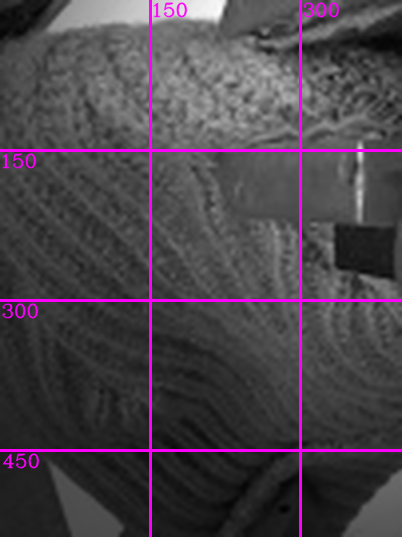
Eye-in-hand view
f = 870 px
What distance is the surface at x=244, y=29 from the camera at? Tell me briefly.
Its depth is about 0.10 metres.
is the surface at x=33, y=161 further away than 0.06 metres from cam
Yes.
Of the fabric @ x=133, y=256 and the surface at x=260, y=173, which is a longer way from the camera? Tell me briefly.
The fabric @ x=133, y=256, it's more distant.
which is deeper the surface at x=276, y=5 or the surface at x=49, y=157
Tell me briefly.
the surface at x=49, y=157
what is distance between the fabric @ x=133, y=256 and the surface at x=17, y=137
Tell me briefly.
Looks like 0.03 metres.
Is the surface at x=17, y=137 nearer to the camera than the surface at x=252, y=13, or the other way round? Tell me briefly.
Closer: the surface at x=252, y=13
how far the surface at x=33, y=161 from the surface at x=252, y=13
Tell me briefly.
Looks like 0.04 metres.
